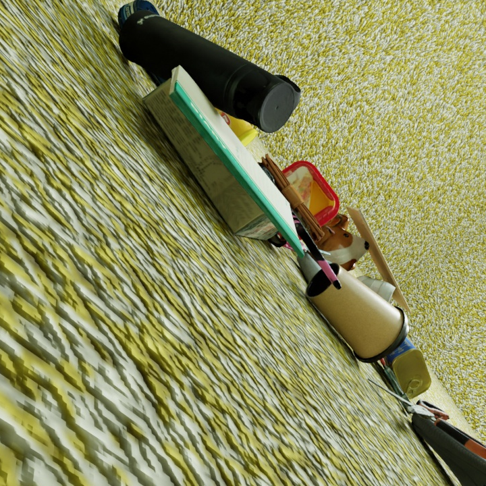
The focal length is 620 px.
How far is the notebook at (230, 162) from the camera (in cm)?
65.5
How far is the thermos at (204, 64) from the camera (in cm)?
74.1
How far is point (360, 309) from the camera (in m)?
0.793
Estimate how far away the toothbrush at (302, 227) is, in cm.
77.5
